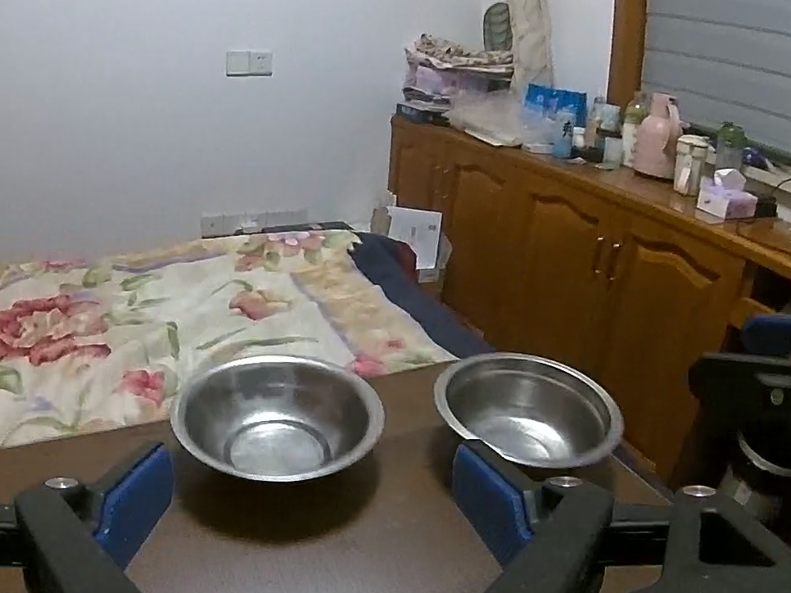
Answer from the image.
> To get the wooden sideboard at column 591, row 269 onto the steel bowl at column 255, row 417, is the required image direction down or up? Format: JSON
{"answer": "down"}
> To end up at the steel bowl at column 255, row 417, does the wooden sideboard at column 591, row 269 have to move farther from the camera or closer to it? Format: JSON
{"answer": "closer"}
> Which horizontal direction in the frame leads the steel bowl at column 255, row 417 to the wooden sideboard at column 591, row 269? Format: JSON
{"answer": "right"}
